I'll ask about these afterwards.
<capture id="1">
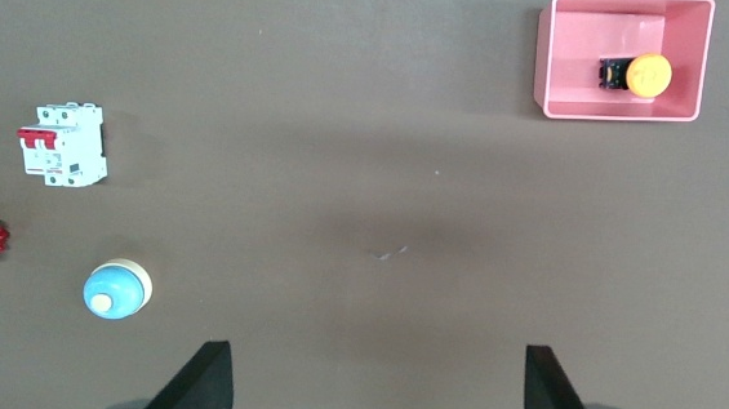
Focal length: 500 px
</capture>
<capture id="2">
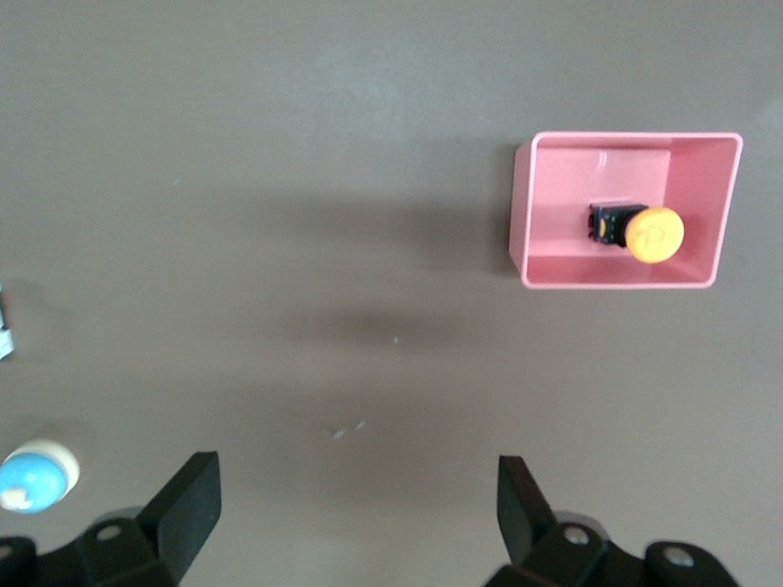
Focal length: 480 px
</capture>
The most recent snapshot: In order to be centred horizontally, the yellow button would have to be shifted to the left.
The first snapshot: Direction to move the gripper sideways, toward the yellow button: right.
